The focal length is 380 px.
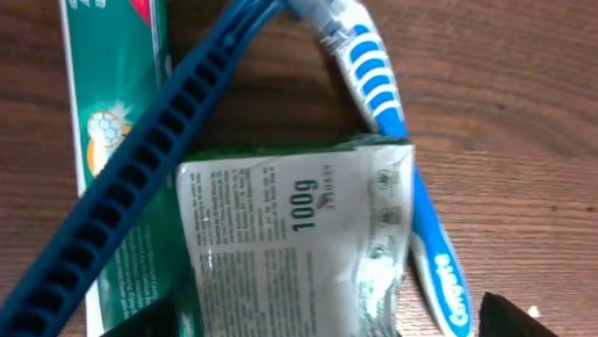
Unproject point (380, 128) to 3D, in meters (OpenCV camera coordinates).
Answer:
(0.023, -0.011, 0.105)

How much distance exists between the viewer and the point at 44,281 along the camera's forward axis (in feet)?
0.230

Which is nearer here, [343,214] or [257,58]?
[343,214]

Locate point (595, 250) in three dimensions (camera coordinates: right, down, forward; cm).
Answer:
(11.5, 3.2, 13.9)

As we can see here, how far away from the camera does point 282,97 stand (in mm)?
112

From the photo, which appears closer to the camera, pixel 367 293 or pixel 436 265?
pixel 367 293

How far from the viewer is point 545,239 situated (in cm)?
13.4

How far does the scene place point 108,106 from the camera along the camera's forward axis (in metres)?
0.085

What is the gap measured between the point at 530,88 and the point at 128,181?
0.132m

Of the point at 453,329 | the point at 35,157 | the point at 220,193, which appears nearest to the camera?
the point at 220,193

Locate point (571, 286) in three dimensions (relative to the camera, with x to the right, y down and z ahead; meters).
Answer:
(0.105, 0.045, 0.138)

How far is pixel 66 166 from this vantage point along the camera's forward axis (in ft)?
0.330

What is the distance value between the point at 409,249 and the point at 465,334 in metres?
0.034

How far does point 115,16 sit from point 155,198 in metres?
0.040

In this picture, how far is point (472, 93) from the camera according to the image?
0.412 ft

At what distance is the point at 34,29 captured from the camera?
99 millimetres

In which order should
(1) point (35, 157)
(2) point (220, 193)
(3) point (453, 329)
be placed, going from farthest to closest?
(3) point (453, 329) > (1) point (35, 157) > (2) point (220, 193)

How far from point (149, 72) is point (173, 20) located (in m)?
0.027

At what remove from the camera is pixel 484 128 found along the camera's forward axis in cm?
12.7

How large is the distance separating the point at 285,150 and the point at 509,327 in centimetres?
6.1

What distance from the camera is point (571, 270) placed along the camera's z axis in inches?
5.40

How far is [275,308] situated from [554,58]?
0.131 meters
